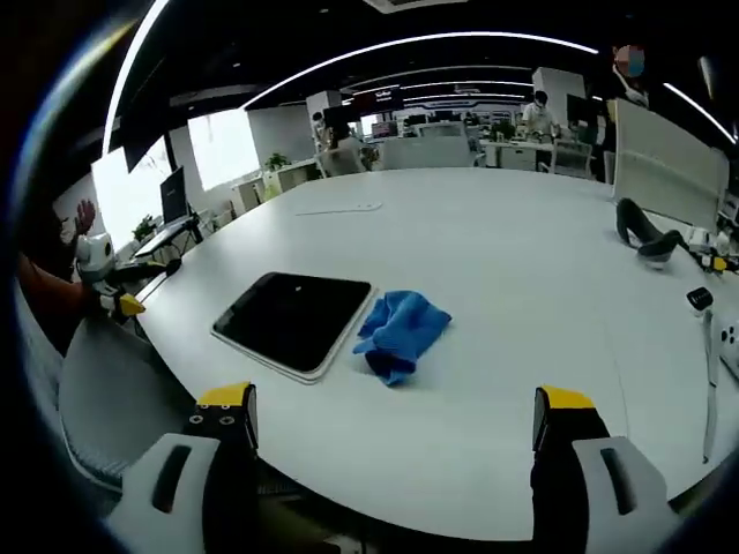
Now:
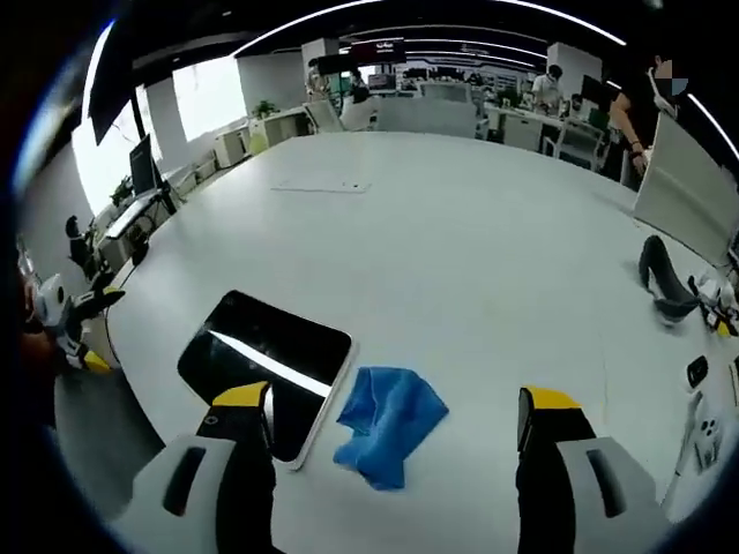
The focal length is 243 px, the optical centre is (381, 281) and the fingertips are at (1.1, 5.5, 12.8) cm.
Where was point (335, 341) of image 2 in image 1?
[356, 290]
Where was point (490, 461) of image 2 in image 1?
[497, 364]
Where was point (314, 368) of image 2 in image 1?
[337, 310]
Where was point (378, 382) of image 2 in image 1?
[391, 298]
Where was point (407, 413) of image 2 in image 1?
[416, 320]
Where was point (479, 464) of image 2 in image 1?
[487, 367]
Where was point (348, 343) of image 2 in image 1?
[367, 288]
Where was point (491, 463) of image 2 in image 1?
[498, 366]
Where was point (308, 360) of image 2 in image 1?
[332, 306]
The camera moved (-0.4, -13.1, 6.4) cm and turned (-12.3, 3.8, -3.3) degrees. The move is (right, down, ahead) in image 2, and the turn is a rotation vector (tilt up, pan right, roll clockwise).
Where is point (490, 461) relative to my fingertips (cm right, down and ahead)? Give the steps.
In image 1: (497, 364)
Lens distortion: too large to triangulate
Depth ≈ 16.1 cm
Right of the camera ≈ 9.9 cm
Down from the camera ≈ 16.5 cm
Offset = (right, down, depth) − fingertips = (9.9, 16.5, 16.1) − (1.1, 5.5, 12.8) = (8.8, 11.0, 3.3) cm
Between the fingers? no
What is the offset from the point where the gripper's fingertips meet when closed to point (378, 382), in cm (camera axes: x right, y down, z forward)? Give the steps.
In image 1: (391, 298)
Lens distortion: small
Without the rotation = (391, 298) rotated by (12.3, -3.8, 3.3) degrees = (375, 246)
Disparity in y = 246 − 382 = -136 px
Pixels from centre = 246 − 281 = -35 px
Depth = (focal length × move down − pixels from centre × move ahead) / disparity = (243 × (-13.1) − (-35) × 6.4) / (-136) = (-3183.3 − (-224)) / (-136) = -2959.3 / (-136) = 21.8 cm
Right of the camera ≈ -0.4 cm
Down from the camera ≈ 9.7 cm
Offset = (right, down, depth) − fingertips = (-0.4, 9.7, 21.8) − (1.1, 5.5, 12.8) = (-1.5, 4.2, 9.0) cm
Between the fingers? no
